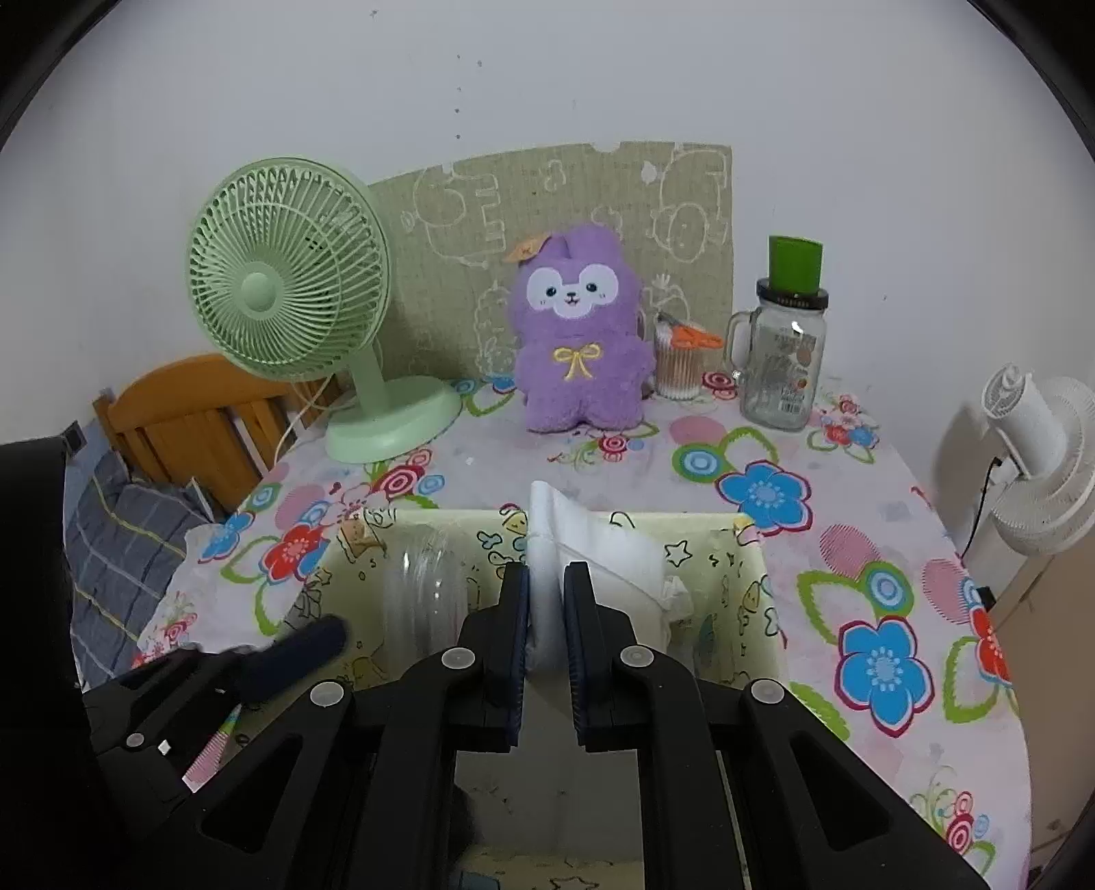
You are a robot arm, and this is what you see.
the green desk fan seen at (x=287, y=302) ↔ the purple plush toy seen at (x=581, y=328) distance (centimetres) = 26.1
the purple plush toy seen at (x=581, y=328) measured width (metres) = 0.121
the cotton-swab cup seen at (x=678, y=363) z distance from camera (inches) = 16.4
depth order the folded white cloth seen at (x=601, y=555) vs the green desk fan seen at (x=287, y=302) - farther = green desk fan
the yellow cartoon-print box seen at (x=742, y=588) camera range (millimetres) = 149
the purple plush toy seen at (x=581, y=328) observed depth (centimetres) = 37.5
